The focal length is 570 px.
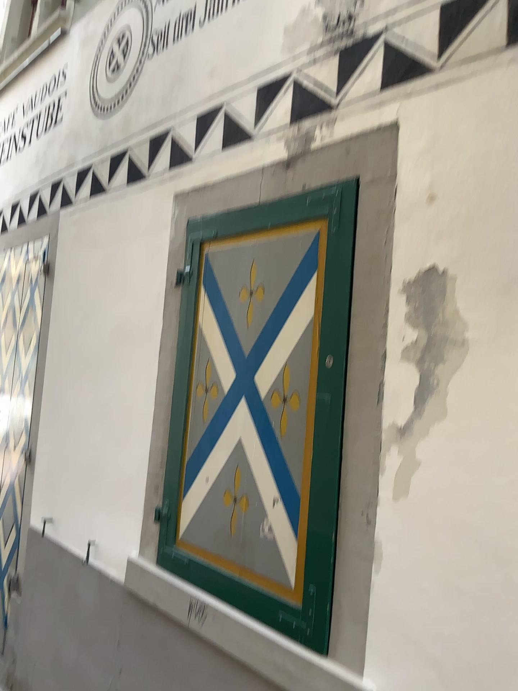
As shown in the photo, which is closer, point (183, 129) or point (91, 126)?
point (183, 129)

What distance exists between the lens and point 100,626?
264cm

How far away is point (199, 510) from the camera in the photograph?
7.48 feet

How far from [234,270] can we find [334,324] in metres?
0.61

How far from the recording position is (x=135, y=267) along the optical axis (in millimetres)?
2885

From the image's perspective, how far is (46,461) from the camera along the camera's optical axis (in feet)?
11.1

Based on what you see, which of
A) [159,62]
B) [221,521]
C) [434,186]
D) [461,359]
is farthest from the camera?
[159,62]

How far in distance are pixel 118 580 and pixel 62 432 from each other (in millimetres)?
1007

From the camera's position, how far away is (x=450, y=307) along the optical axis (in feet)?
5.21

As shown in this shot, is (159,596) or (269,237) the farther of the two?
(159,596)

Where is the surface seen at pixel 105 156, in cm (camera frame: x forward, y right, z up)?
(332, -88, 105)

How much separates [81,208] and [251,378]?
6.30 ft

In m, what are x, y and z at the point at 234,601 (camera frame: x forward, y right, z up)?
(2.05, -0.08, -0.94)

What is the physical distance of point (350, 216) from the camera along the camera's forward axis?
1906 mm

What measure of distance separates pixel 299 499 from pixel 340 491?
0.17 m

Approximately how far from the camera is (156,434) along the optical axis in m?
2.61

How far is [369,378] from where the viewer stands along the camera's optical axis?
5.77 feet

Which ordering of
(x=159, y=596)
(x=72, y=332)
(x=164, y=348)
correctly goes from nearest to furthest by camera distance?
(x=159, y=596)
(x=164, y=348)
(x=72, y=332)

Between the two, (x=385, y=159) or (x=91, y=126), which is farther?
(x=91, y=126)

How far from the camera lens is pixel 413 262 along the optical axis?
1.70 m

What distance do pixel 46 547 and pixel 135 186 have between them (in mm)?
2028

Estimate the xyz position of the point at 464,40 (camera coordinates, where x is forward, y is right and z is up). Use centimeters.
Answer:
(165, 59, 85)

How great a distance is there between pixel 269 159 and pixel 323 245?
0.49 meters
